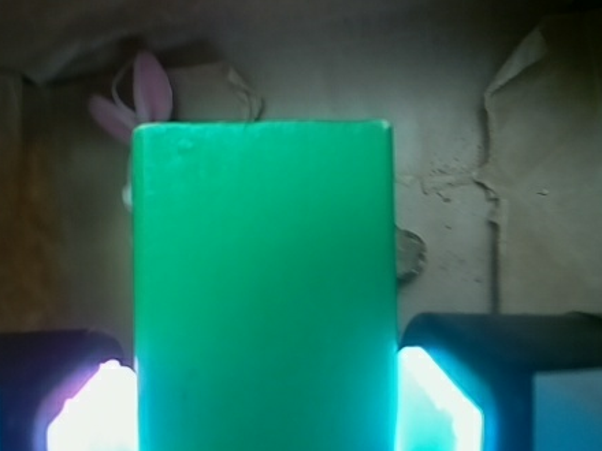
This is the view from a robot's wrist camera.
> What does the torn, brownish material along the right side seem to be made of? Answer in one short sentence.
It seems to be made of cardboard or thick paper.
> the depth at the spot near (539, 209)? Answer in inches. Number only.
8
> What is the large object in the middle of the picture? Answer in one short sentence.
It is a plain green rectangular box or block.
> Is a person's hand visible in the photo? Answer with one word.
No
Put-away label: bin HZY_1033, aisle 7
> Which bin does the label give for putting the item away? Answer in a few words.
Bin HZY_1033
